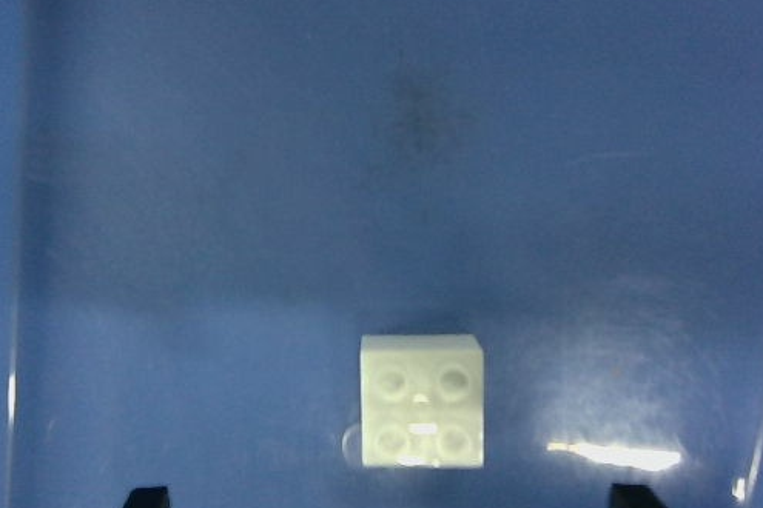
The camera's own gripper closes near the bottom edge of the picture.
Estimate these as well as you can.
<question>Is the white block within 4 cm of the gripper's line of approach?</question>
<answer>yes</answer>
<question>How much approach distance remains between the fingertips and the white block? Report lengths in centimetres.</question>
<answer>2.1 cm</answer>
